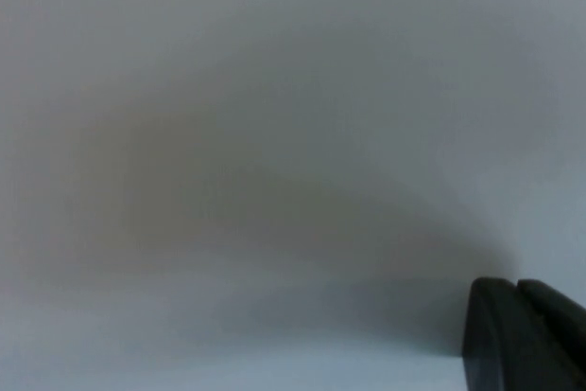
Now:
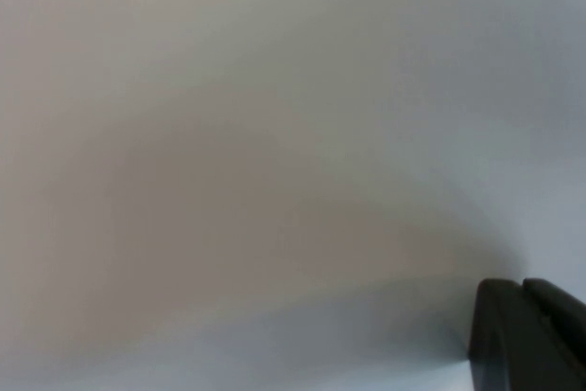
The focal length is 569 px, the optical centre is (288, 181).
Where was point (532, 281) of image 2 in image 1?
on the gripper
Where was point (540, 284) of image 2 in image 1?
on the gripper
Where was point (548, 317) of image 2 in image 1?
on the gripper
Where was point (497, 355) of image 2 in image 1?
on the gripper
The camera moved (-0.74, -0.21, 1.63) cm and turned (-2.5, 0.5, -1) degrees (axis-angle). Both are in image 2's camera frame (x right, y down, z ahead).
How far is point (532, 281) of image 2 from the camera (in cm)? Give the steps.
In image 1: it moves with the camera, so can't triangulate
Depth by eye ≈ 11.0 cm
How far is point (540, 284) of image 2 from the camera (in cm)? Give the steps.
In image 1: it moves with the camera, so can't triangulate
Depth by eye ≈ 10.8 cm
